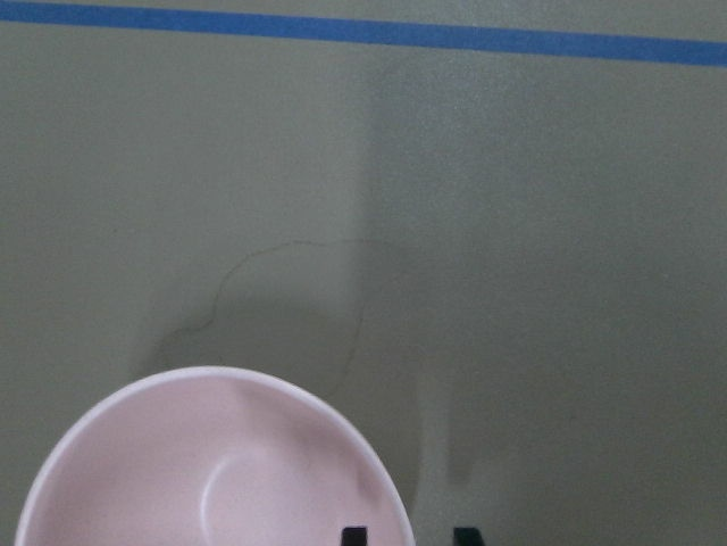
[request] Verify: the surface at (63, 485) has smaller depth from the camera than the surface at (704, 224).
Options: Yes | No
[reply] Yes
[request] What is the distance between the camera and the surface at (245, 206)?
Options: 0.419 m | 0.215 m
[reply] 0.215 m
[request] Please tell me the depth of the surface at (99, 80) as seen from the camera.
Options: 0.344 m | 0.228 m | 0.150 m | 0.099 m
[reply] 0.228 m
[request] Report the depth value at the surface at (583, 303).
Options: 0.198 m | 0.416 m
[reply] 0.198 m
